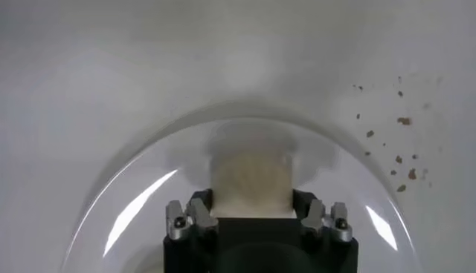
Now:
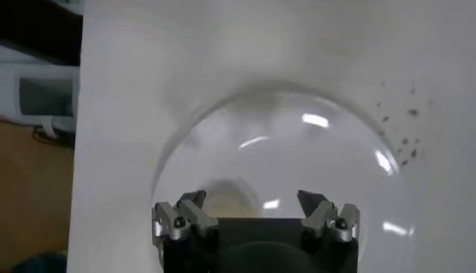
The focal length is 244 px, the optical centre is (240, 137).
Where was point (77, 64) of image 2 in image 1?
hidden
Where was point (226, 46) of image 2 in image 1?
[151, 64]
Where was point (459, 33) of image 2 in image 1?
[450, 13]
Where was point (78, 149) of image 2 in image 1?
out of view
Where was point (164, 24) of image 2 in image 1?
[69, 46]
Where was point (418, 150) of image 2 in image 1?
[417, 169]
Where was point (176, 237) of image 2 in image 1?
on the gripper
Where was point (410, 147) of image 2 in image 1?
[406, 167]
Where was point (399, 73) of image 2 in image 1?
[380, 73]
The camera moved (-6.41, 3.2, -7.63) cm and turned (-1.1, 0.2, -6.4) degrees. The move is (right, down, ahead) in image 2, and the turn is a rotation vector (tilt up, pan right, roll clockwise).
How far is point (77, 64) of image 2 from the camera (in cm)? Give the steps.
Match in image 1: hidden, so can't triangulate
Estimated depth ≈ 78.4 cm
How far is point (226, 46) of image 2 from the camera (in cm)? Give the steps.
Match in image 1: (151, 64)
Lens distortion: small
Corrected for the turn = (151, 64) rotated by (1.1, -0.2, 6.4) degrees = (158, 49)
Shift in x = 158 - 226 = -68 px
Pixels from centre = 158 - 240 = -82 px
Depth = (focal length × move right - pixels from centre × move ahead) / shift = (244 × (-6.41) - (-82) × (-7.63)) / (-68) = (-1564.04 - 625.66) / (-68) = -2189.7 / (-68) = 32.2 cm
